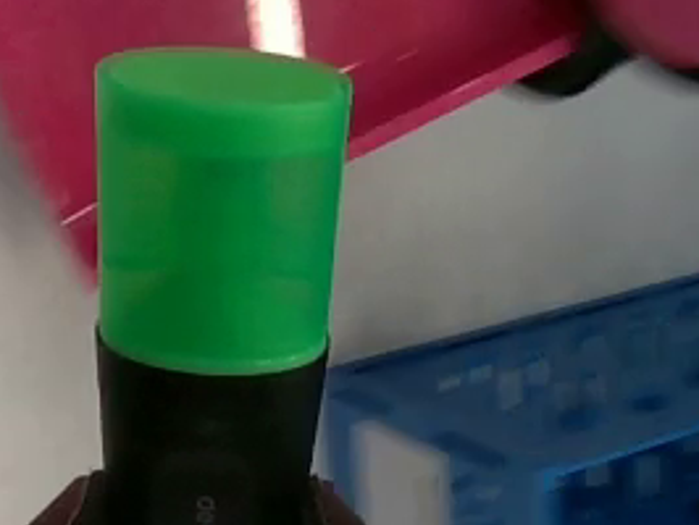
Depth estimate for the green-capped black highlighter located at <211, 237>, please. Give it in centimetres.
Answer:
10.6
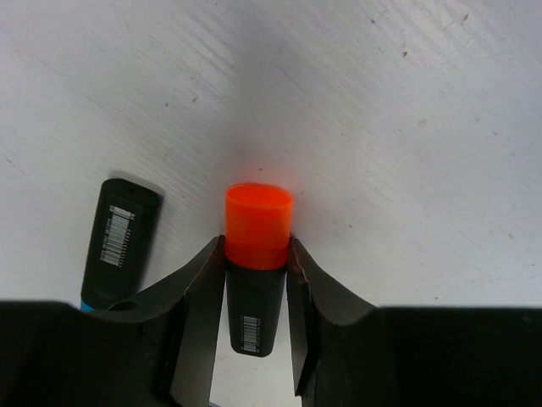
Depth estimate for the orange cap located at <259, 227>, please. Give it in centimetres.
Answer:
12.6
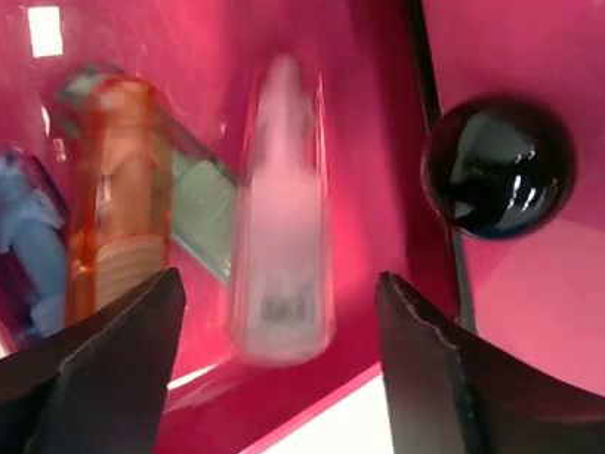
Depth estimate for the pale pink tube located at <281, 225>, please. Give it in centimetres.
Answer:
14.5
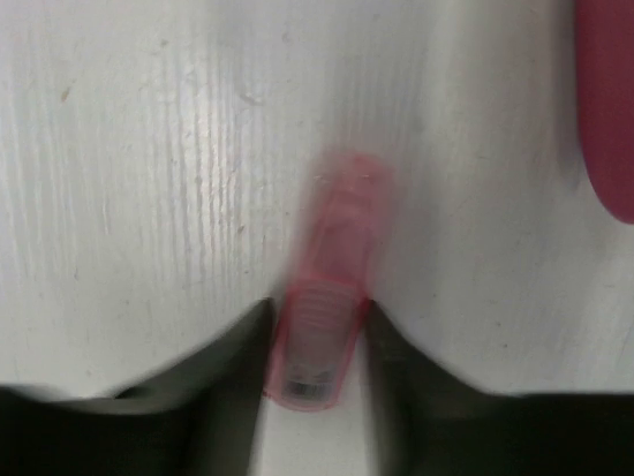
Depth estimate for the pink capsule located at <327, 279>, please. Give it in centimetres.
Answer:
14.1
